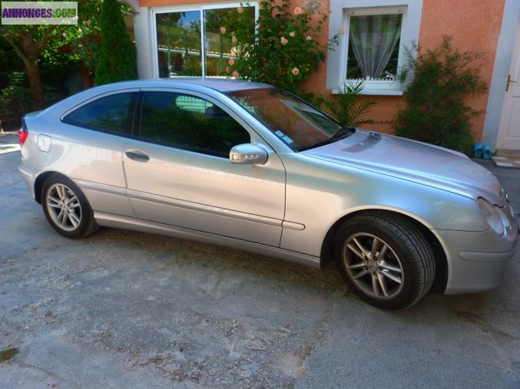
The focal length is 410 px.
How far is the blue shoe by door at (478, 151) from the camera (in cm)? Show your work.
Edge pixels: (478, 141), (478, 158)
Actual span: about 27.0 cm
Span in the image = 158 - 141 = 17 px
Depth = focal length * actual span / span in the image = 410 * 27.0 / 17 = 651.2 cm
